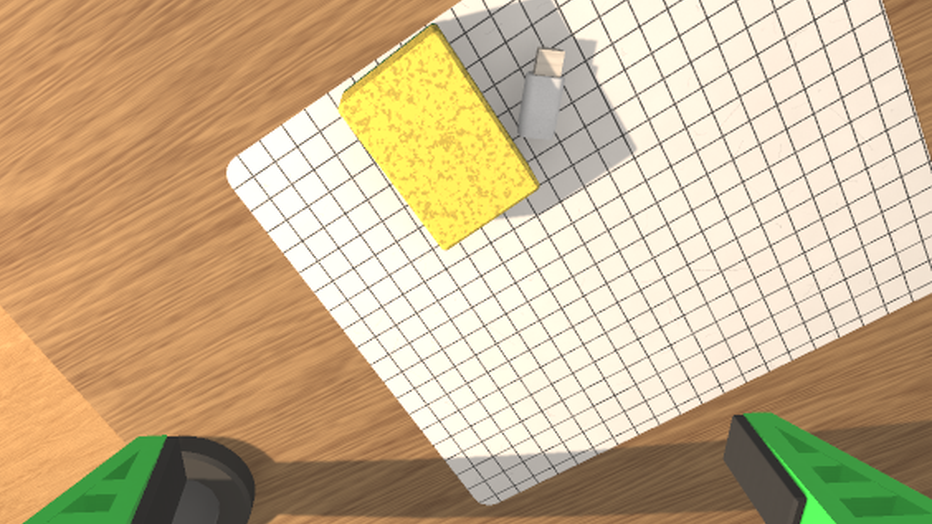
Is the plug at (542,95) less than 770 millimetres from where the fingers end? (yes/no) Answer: yes
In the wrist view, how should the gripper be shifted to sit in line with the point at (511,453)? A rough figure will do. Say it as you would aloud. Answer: seventy-eight millimetres to the right / two hundred forty-nine millimetres down
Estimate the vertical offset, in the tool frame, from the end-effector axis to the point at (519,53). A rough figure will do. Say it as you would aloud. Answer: eighteen millimetres up
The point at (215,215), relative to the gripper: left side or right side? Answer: left
